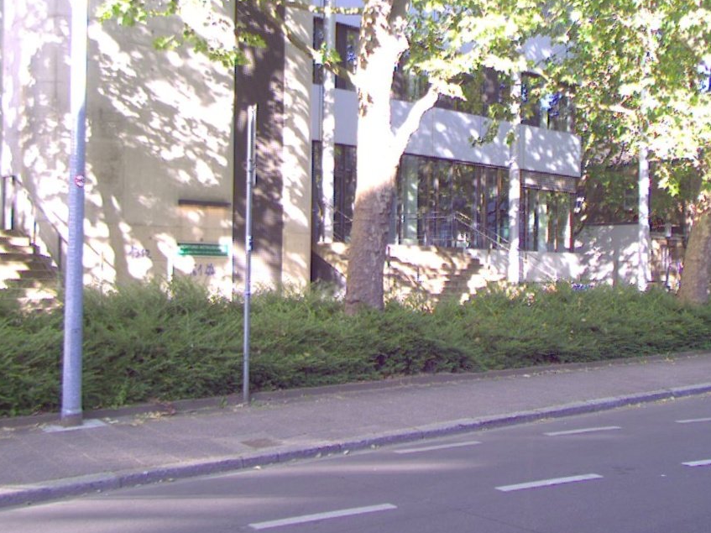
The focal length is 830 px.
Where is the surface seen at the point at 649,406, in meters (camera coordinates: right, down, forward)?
(3.64, 1.68, 10.31)

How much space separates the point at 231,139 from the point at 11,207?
15.7 feet

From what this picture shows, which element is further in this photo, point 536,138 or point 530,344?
point 536,138

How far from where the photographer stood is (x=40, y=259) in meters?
16.5

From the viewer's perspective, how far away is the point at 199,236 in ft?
59.2

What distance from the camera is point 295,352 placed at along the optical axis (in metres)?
10.2

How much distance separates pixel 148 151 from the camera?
681 inches

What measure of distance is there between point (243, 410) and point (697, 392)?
21.9 ft

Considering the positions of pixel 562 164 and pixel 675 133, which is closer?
pixel 675 133

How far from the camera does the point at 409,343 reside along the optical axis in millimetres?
11076

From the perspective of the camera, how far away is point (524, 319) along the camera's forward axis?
13.4 m

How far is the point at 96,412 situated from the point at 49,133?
9.80 meters

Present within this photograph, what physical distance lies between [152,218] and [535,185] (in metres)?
21.2

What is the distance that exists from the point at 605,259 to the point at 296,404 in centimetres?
3767

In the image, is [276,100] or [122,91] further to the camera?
[276,100]

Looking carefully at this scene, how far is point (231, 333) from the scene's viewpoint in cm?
987

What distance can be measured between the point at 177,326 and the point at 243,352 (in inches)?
37.8

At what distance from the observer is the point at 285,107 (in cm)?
1950

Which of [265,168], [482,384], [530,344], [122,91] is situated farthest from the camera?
[265,168]

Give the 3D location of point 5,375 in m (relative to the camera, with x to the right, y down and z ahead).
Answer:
(-3.37, 1.01, 8.03)

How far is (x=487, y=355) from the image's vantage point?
12.4m

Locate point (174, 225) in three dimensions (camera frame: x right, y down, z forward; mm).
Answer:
(-3852, -845, 17687)

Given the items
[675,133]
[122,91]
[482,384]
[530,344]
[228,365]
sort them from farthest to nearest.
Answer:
[122,91]
[675,133]
[530,344]
[482,384]
[228,365]
